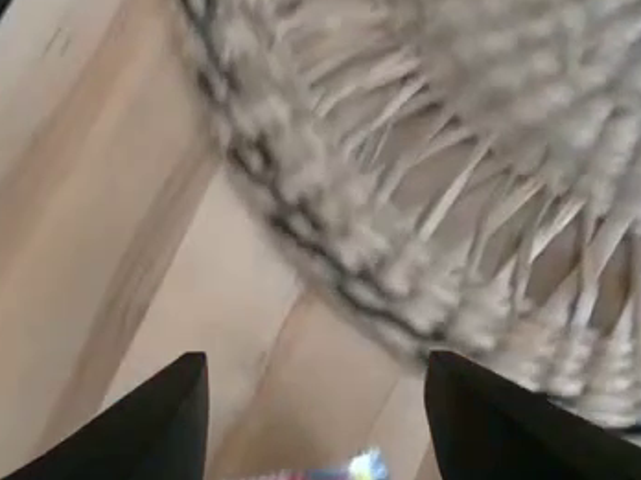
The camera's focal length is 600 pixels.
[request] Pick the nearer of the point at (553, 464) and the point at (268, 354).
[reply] point at (553, 464)
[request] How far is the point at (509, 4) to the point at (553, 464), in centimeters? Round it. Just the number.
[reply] 17
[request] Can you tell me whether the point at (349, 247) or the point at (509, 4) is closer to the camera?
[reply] point at (349, 247)
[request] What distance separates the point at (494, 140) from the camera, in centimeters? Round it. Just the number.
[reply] 18
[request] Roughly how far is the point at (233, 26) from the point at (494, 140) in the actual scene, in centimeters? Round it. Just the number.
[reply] 9
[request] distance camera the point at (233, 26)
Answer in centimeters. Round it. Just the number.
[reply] 19
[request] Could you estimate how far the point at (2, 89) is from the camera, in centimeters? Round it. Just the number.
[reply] 19
